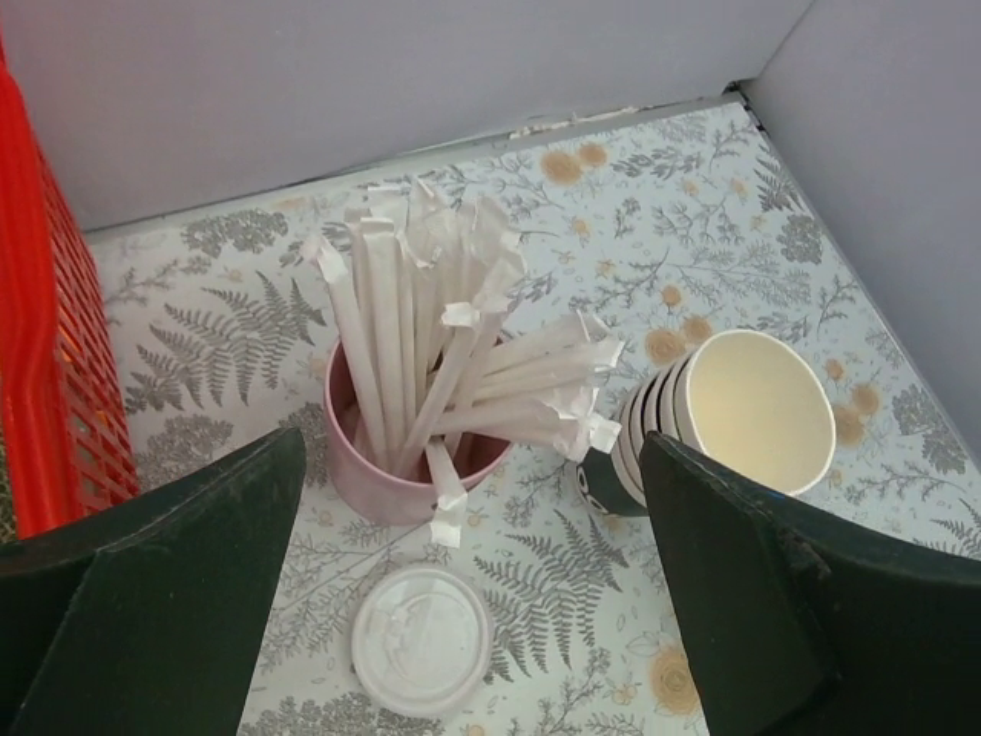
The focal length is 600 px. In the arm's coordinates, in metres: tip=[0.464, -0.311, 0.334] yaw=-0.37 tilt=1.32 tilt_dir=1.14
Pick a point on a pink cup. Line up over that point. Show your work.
Pink cup: pixel (390, 494)
Going straight down, the gripper lands at: (375, 576)
Gap right in the image ≈ -0.004 m
Gap up in the image ≈ 0.030 m
Image right, in the arm's axes = (cos(yaw), sin(yaw)) = (cos(-0.37), sin(-0.37)) = (0.932, -0.362)
Image up, in the arm's axes = (-sin(yaw), cos(yaw)) = (0.362, 0.932)
Move = gap right * image right + gap up * image up = -0.004 * (0.932, -0.362) + 0.030 * (0.362, 0.932) = (0.007, 0.029) m
New position = tip + move = (0.464, -0.311) + (0.007, 0.029) = (0.471, -0.282) m
Distance to move = sqrt(0.007^2 + 0.029^2) = 0.030 m
Lined up already (within 0.02 m)? 0.030 >= 0.02, so no
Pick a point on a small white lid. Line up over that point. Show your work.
Small white lid: pixel (423, 627)
Going straight down, the gripper lands at: (375, 576)
Gap right in the image ≈ 0.034 m
Gap up in the image ≈ -0.034 m
Image right, in the arm's axes = (cos(yaw), sin(yaw)) = (cos(-0.37), sin(-0.37)) = (0.932, -0.362)
Image up, in the arm's axes = (-sin(yaw), cos(yaw)) = (0.362, 0.932)
Move = gap right * image right + gap up * image up = 0.034 * (0.932, -0.362) + (-0.034) * (0.362, 0.932) = (0.019, -0.044) m
New position = tip + move = (0.464, -0.311) + (0.019, -0.044) = (0.483, -0.355) m
Distance to move = sqrt(0.019^2 + (-0.044)^2) = 0.048 m
Lined up already (within 0.02 m)? 0.048 >= 0.02, so no
